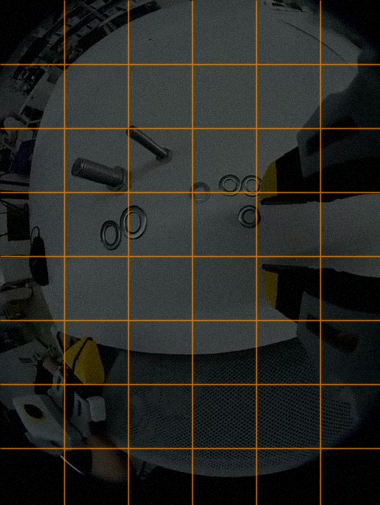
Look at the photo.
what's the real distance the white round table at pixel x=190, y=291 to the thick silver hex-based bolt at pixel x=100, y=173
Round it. 0.14 m
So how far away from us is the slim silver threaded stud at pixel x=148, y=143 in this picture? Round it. It's roughly 0.12 m from the lens.
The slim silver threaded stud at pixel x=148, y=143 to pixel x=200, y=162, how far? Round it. approx 0.05 m
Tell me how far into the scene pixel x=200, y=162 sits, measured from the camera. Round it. 0.14 m.
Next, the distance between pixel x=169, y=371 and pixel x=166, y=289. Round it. Looks like 0.12 m.
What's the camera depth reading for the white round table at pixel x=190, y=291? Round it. That's 0.16 m.
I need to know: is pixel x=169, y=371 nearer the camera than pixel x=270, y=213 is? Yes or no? No.
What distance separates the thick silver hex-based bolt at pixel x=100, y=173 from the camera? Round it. Looks like 0.13 m.
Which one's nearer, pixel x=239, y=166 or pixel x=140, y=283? It looks like pixel x=239, y=166 is nearer.
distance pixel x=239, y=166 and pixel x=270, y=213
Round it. My estimate is 0.05 m.
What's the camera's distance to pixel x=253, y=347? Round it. I'd estimate 0.14 m.
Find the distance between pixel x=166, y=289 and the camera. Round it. Its depth is about 0.17 m.
